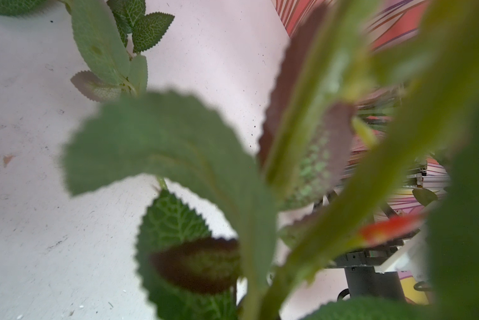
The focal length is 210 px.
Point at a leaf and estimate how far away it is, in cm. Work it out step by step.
Position in the image: (152, 24)
Opposite edges: (134, 51), (160, 12)
Apparent span = √((160 - 134)² + (51 - 12)²) = 47 px
Real span ≈ 3.4 cm
Depth = focal length × real span / apparent span = 210 × 3.4 / 47 = 15.2 cm
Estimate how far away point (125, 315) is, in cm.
17.1
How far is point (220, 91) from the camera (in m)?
0.273
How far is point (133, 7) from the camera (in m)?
0.170
